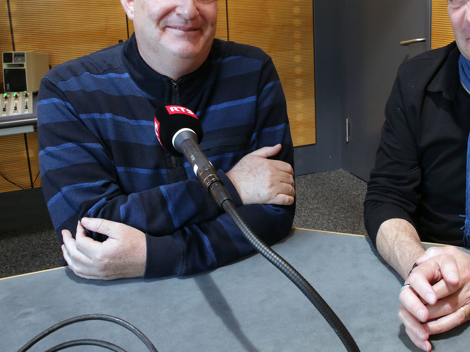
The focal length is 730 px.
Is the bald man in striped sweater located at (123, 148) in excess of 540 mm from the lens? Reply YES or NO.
YES
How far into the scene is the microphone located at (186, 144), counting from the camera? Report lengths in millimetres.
I'd estimate 881 mm.
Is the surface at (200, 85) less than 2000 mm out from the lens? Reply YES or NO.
YES
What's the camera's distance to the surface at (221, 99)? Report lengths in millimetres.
About 1264 mm.
